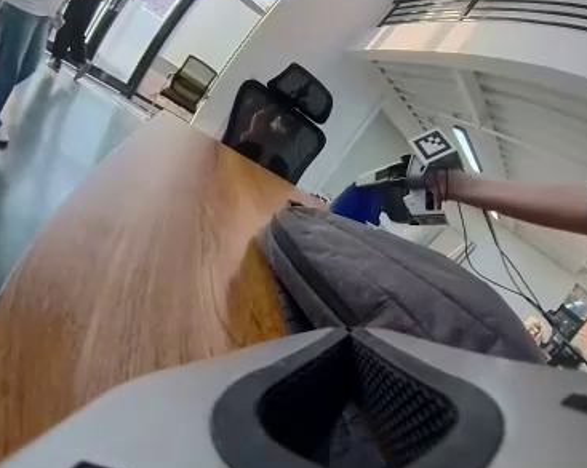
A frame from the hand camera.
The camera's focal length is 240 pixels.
Q: How far away from the viewer does the point at <413, 128> sit? Answer in cm.
A: 408.0
Q: Work out how far the point at <197, 283> is from the point at <227, 184>. Answer in cm.
A: 29.7
Q: In the actual world, the point at <192, 237> is how far from the point at <386, 53>? Answer in cm.
A: 319.1
Q: How far back from the lens is the point at <192, 237>? Answer in cm.
A: 28.5
Q: Based on this photo, what's the distance between the point at <501, 47> and the point at <413, 128>? Answer in cm.
A: 311.4
Q: The point at <227, 184> and the point at <197, 283>: which one is nearer to the camera?
A: point at <197, 283>
Q: Estimate the distance from the camera to the point at <274, 42>. Answer in cm.
A: 277.9
